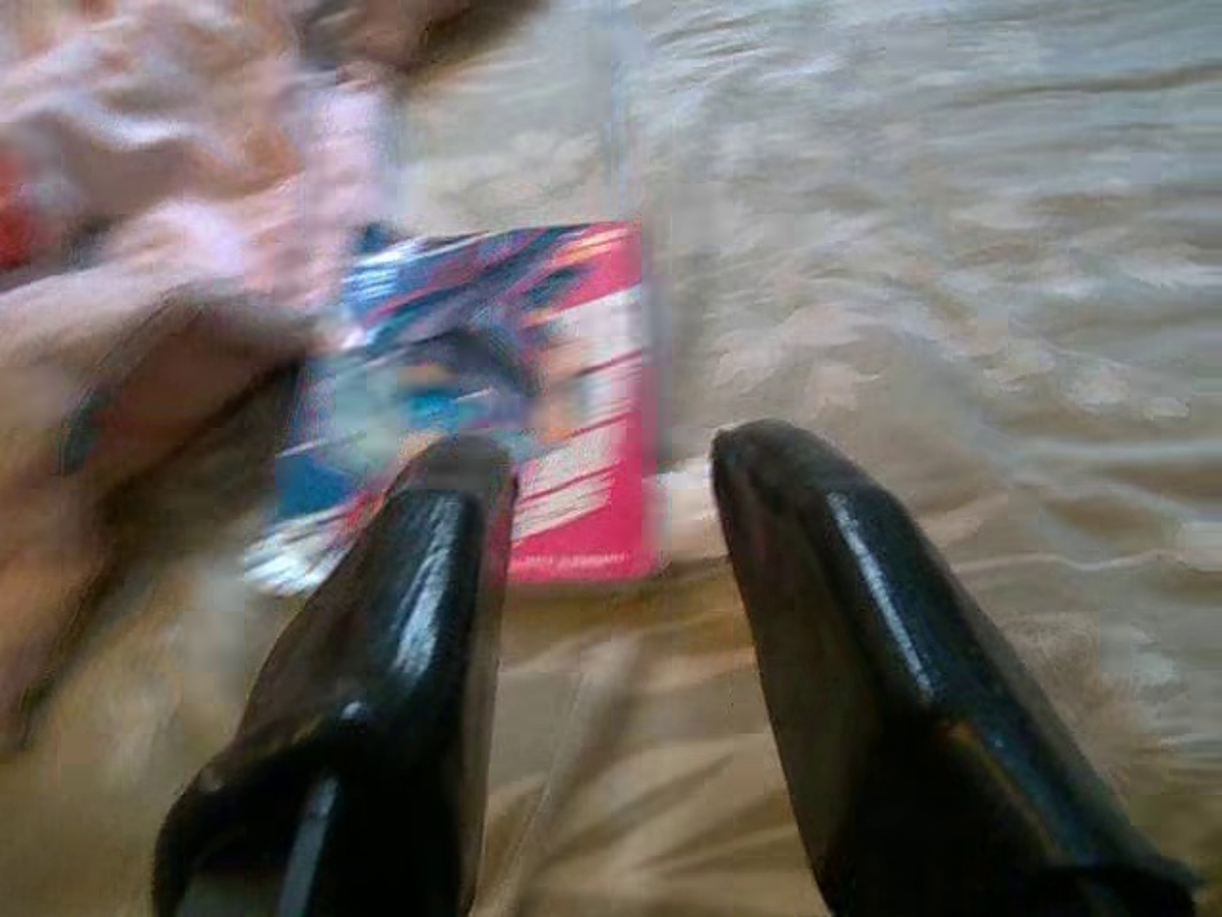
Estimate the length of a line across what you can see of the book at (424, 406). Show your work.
Real size ≈ 15.5 cm
Endpoints: (294, 410), (653, 401)
Size in pixels = √((653 − 294)² + (410 − 401)²) = 359 px
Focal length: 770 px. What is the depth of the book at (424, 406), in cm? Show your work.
Depth = focal length × real size ÷ size in pixels = 770 × 15.5 ÷ 359 = 33.2 cm
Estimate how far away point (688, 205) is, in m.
0.416
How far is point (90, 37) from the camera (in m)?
0.437
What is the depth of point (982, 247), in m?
0.368
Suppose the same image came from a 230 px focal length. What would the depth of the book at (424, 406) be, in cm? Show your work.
Depth = focal length × real size ÷ size in pixels = 230 × 15.5 ÷ 359 = 9.9 cm
